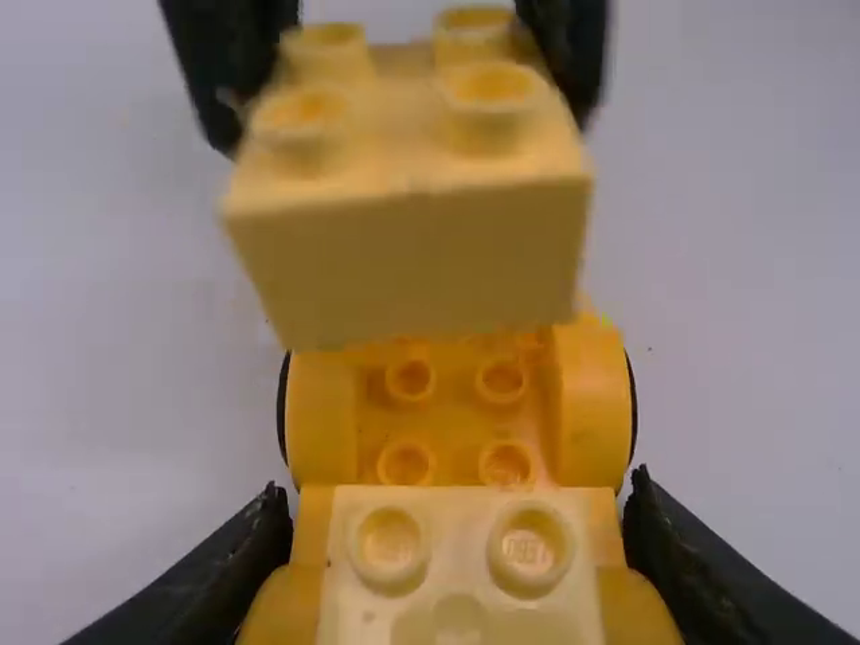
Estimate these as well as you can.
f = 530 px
measured fingertip distance to the pale-yellow studded plastic block seen at x=410, y=191 (cm) ... 7
